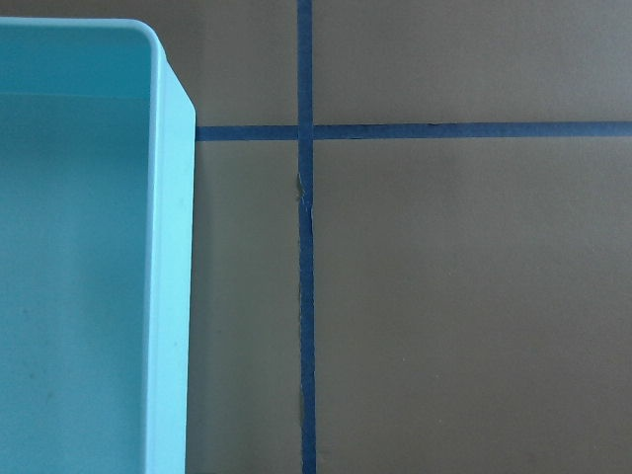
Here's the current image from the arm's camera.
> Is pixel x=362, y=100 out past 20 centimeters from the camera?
Yes
